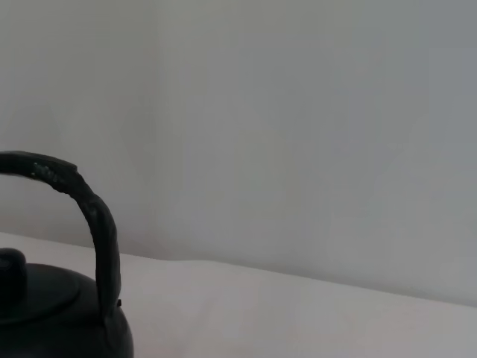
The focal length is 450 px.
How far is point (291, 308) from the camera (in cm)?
43.5
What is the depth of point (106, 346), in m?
0.229
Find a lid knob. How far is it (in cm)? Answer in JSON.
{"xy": [12, 259], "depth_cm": 23.0}
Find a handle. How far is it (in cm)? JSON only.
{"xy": [58, 173], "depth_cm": 22.1}
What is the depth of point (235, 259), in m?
0.545
